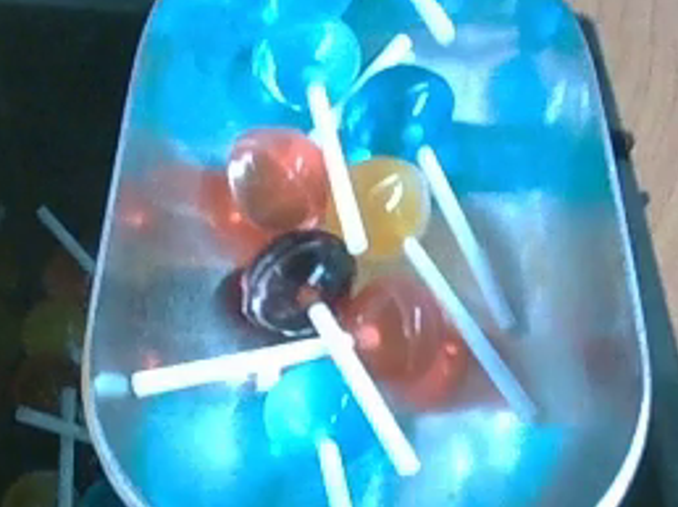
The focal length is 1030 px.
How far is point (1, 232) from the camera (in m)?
0.185
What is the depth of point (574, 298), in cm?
12.4
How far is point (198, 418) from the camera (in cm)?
11.1
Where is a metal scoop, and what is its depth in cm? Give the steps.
Position in the image: (511, 492)
Opposite edges: (113, 486), (620, 498)
Span in the image = sqrt((620 - 113)^2 + (498 - 486)^2) = 507 px
Physical span: about 4.9 cm
Depth = focal length * physical span / span in the image = 1030 * 4.9 / 507 = 10.0 cm
